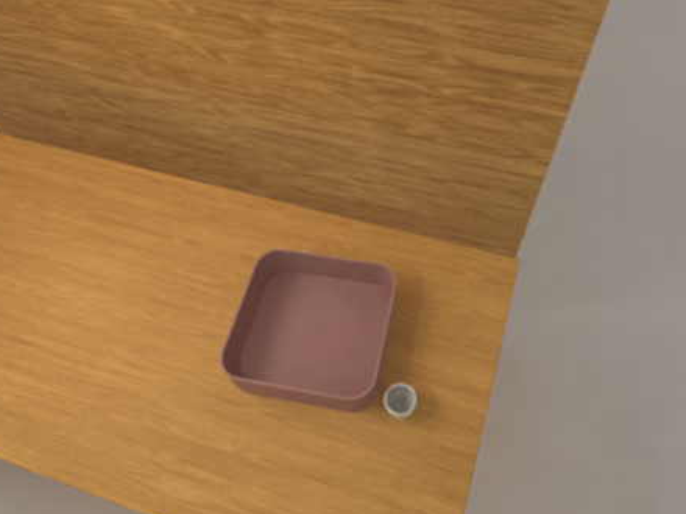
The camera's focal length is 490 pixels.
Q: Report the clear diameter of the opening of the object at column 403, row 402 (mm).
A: 52
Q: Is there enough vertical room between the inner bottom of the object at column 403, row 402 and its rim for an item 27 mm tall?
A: Yep.
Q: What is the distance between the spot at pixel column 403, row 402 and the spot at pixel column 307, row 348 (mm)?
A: 225
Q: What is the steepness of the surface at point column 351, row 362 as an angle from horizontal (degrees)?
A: 0
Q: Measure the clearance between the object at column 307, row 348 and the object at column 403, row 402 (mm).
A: 21
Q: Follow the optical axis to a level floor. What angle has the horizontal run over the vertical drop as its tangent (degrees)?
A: 34
